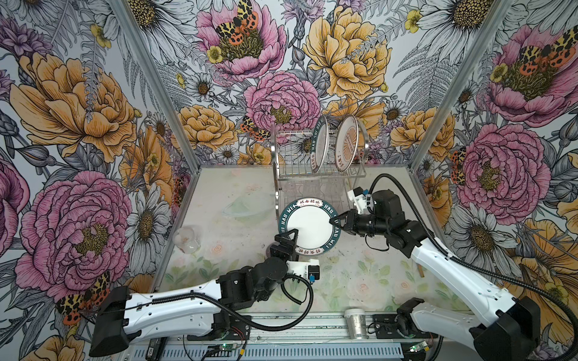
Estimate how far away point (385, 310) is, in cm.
79.1
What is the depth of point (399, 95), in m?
0.991
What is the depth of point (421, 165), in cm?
123.9
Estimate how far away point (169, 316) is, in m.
0.473
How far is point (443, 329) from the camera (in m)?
0.551
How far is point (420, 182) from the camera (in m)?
1.239
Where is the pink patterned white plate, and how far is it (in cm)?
(345, 151), 85.9 cm
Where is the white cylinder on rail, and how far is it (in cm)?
(356, 323), 72.3 cm
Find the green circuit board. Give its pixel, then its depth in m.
(225, 347), 0.716 m
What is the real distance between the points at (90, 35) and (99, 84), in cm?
12.6
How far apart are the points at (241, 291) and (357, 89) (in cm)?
87.9
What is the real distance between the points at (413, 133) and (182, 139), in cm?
114.1
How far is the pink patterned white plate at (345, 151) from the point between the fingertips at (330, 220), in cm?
27.4
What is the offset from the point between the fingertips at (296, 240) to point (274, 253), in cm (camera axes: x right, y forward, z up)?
-6.0, -8.4, -1.5
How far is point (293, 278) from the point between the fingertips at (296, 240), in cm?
13.7
